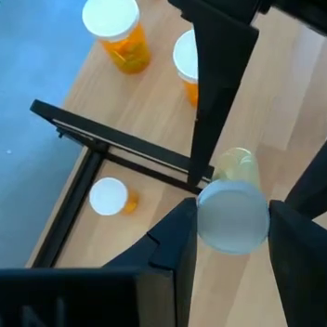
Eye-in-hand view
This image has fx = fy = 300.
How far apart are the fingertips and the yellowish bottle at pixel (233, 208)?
~1.3 centimetres

